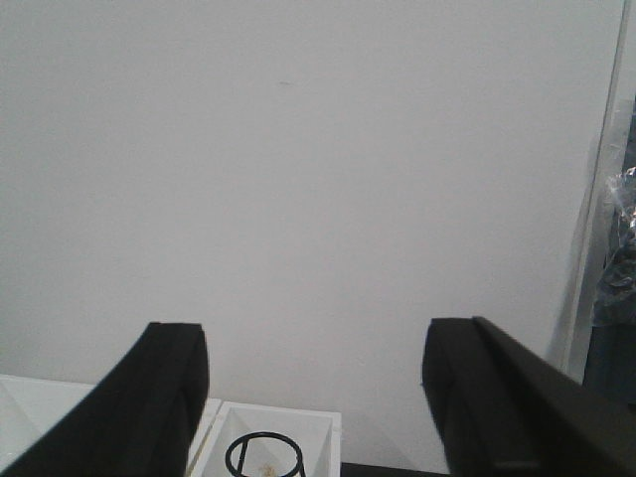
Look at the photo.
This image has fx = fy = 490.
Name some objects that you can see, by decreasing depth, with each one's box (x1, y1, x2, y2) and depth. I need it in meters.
1. white open box: [0, 375, 221, 472], 0.672 m
2. white open box: [190, 401, 341, 477], 0.641 m
3. clear plastic bag: [593, 168, 636, 326], 0.564 m
4. black ring: [225, 431, 305, 477], 0.561 m

